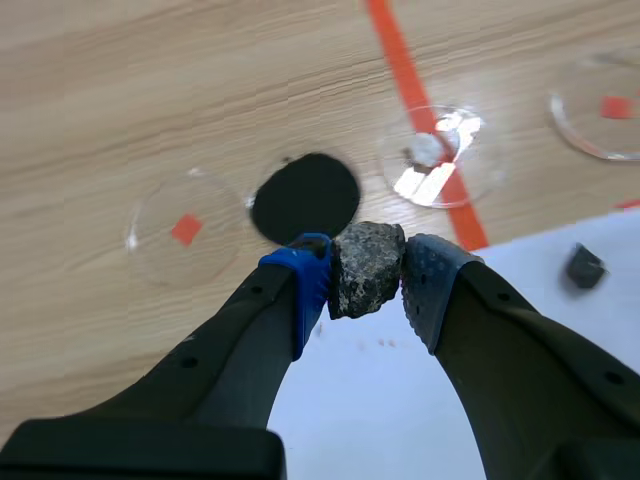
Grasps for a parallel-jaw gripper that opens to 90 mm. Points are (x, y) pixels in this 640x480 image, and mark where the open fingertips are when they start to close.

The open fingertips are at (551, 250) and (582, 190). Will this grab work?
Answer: No

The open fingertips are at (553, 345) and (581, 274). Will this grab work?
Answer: No

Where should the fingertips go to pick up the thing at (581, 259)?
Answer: [[551, 286], [600, 254]]

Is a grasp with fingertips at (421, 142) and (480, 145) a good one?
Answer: No

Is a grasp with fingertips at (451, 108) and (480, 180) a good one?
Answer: No

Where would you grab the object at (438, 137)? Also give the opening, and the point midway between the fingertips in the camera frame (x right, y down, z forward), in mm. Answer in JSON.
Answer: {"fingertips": [[435, 111], [436, 194]], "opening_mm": 72, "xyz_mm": [85, -72, 296]}

